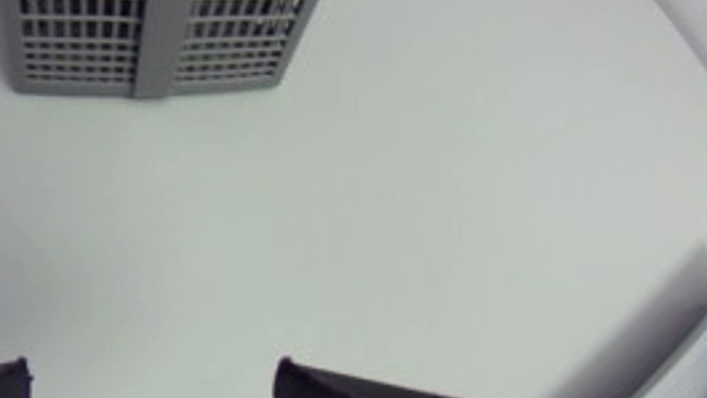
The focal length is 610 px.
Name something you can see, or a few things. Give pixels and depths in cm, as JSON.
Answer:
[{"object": "basket", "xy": [164, 9], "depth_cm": 23.7}]

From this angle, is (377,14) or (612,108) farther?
(612,108)

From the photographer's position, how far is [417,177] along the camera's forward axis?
0.343 m

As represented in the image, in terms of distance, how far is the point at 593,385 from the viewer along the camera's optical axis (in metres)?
0.333

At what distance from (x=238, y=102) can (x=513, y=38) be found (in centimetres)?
23.3

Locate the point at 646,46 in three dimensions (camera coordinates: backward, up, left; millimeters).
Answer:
(-533, 143, -297)

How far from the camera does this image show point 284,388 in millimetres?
108

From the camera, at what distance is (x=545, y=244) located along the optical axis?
1.184ft

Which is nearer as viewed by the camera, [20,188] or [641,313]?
[20,188]

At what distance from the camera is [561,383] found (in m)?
0.324

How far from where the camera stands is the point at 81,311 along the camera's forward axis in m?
0.239

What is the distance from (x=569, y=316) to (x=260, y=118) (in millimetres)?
214

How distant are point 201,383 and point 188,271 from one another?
0.052 m

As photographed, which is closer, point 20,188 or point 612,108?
point 20,188

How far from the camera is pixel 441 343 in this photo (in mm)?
303

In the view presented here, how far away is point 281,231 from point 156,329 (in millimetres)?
79

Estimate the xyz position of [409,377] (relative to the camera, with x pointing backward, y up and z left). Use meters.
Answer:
(-0.288, -0.085, -0.030)

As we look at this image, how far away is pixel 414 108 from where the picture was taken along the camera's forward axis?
366 mm
